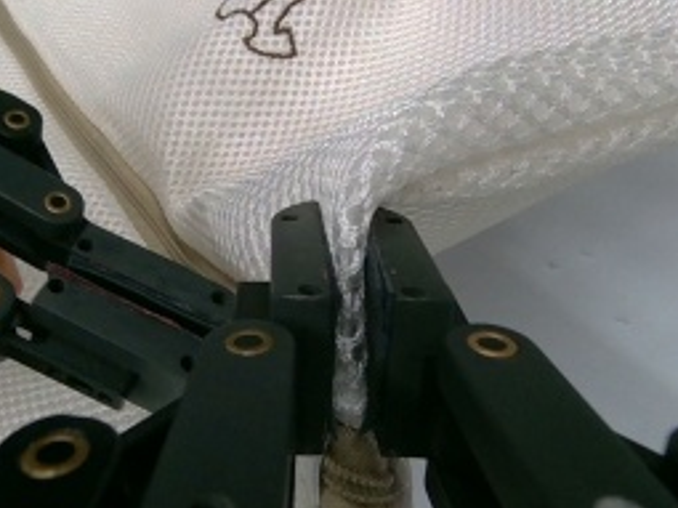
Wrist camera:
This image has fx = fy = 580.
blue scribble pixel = No blue scribble in this image
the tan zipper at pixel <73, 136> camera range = 24 centimeters
